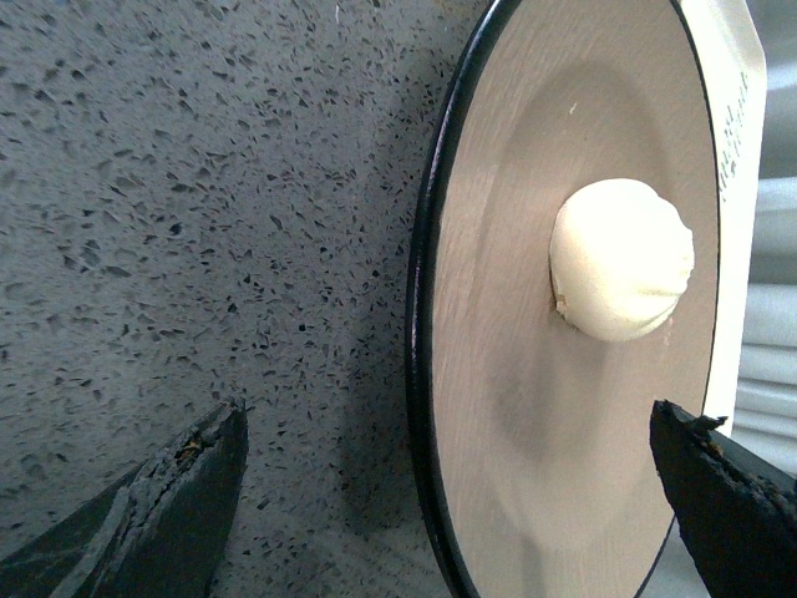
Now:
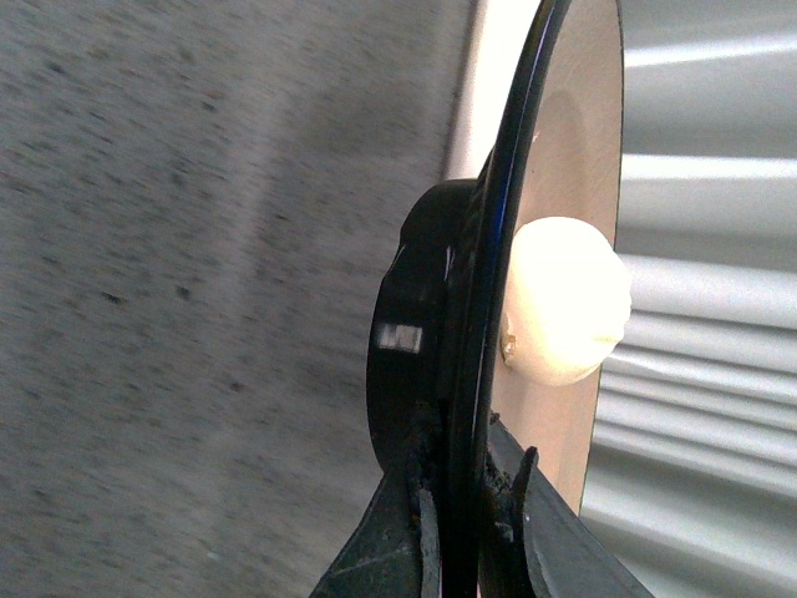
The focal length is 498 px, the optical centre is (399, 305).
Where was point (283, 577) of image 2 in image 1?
out of view
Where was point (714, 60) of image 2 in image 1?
out of view
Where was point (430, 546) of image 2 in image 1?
on the gripper
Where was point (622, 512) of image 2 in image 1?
out of view
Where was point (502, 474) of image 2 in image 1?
on the gripper
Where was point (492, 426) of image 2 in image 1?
on the gripper
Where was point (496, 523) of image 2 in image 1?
on the gripper
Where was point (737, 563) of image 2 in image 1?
out of view
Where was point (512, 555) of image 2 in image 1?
on the gripper
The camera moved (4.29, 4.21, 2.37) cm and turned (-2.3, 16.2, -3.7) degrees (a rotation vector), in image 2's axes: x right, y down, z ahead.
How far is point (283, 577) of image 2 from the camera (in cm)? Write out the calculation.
Match in image 1: out of view, so can't triangulate
Depth by eye ~ 23.4 cm
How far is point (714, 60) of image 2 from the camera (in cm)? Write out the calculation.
Match in image 1: out of view, so can't triangulate
Depth by eye ~ 49.2 cm
